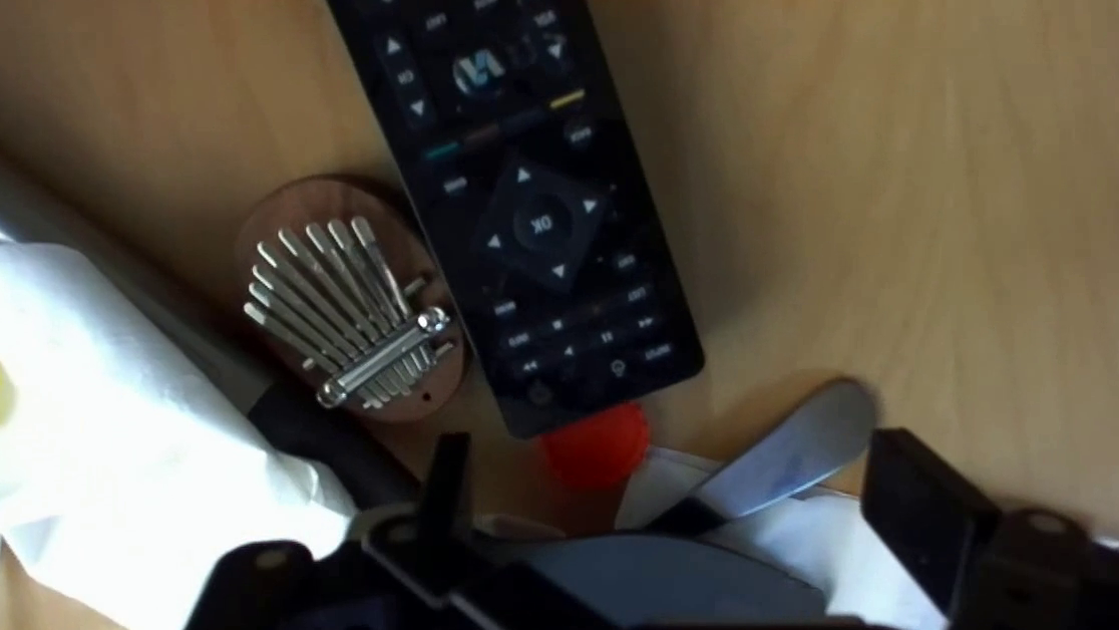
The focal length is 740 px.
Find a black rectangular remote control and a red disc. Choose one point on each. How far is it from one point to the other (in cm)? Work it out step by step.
Black rectangular remote control: pixel (482, 71), depth ≈ 16.9 cm
Red disc: pixel (594, 449), depth ≈ 21.6 cm
Difference across the image ≈ 9.7 cm
Depth difference = 21.6 - 16.9 = 4.7 cm
Straight-line distance = √(difference across the image² + depth difference²) = √(9.7² + 4.7²) = 10.8 cm
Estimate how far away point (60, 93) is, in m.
0.193
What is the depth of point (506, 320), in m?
0.184
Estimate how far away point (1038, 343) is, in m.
0.213
